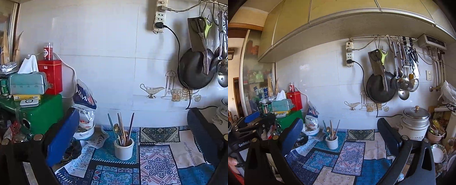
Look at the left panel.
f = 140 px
Which of these two is further from the camera: the patterned cloth at <156, 169>, pixel <95, 105>? Answer in a sentence.
Answer:
Pixel <95, 105> is more distant.
Roughly how far is the white cup at <123, 150> from the patterned cloth at <156, 169> in the actual scene? Tell me briefly.
Answer:
Straight line: 18cm.
What's the distance to the white cup at <123, 150> from the camera position? Tell me briefly.
Answer:
58cm from the camera.
